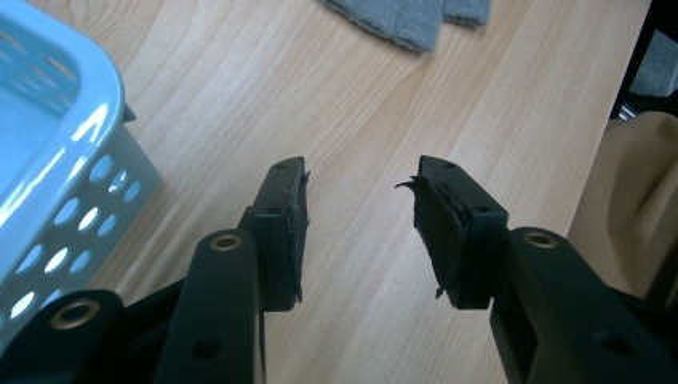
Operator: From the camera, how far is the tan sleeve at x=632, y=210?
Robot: 22.3 cm
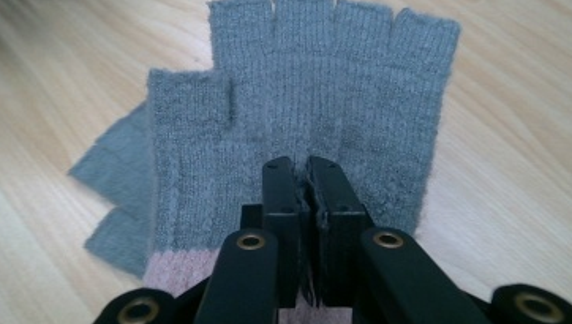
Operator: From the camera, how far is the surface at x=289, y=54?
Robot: 13.3 cm
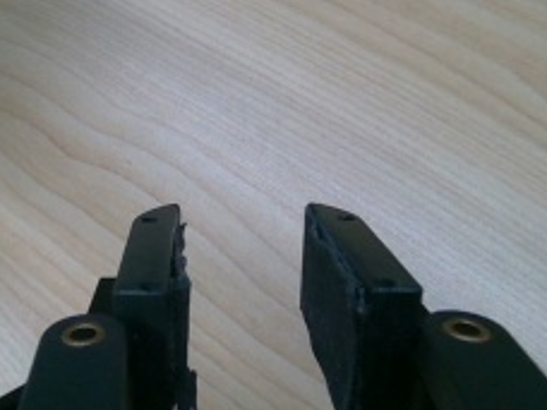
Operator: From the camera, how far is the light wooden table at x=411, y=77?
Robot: 20.7 cm
